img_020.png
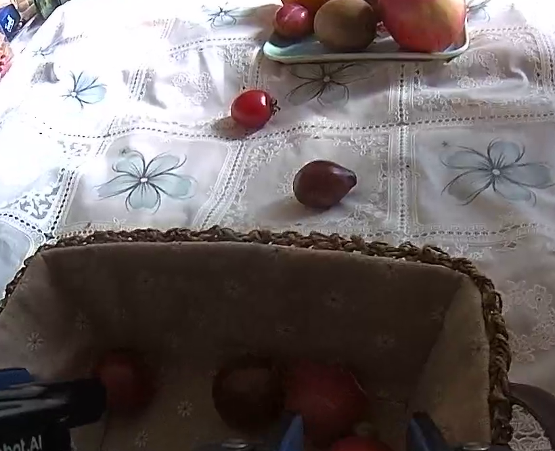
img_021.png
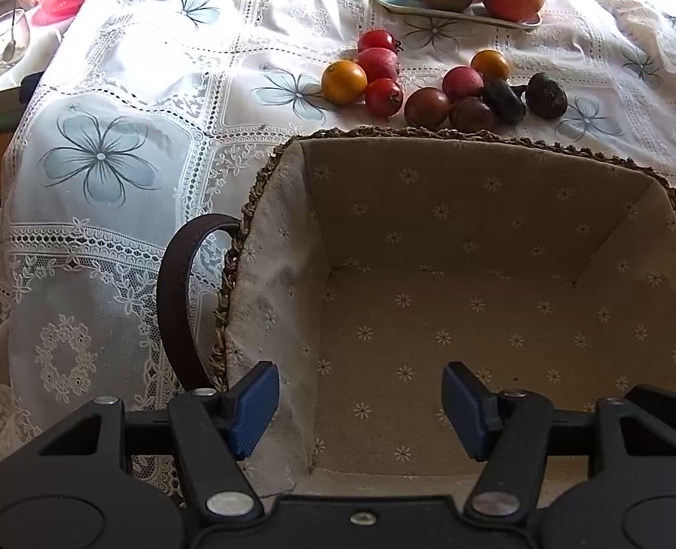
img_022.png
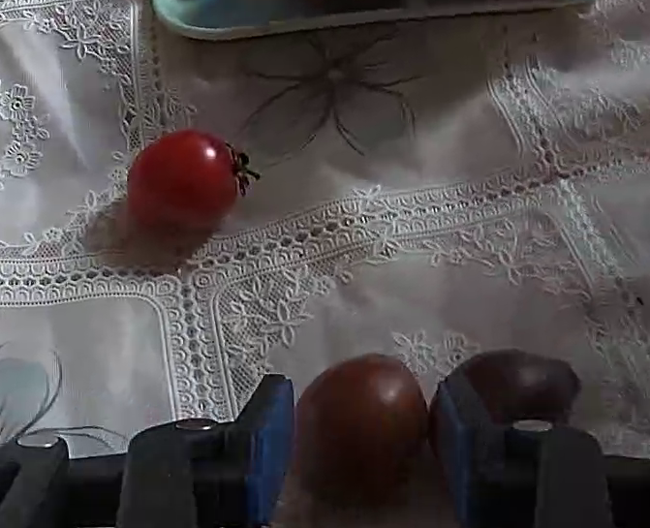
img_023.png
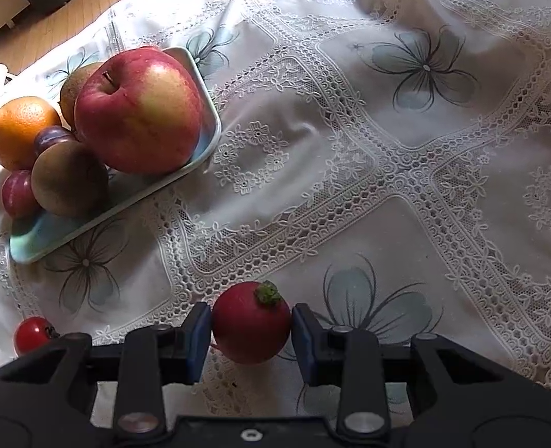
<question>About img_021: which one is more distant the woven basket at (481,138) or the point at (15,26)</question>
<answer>The point at (15,26).</answer>
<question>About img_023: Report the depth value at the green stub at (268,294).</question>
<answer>0.128 m.</answer>
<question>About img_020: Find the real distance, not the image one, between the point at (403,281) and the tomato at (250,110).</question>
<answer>0.262 m.</answer>
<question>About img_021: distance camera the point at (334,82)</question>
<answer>0.342 m.</answer>
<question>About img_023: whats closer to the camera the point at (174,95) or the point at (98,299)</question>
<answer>The point at (174,95).</answer>
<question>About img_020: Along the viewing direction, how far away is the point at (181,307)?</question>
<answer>0.239 m.</answer>
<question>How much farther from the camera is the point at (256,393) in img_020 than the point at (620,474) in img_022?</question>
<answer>0.143 m.</answer>
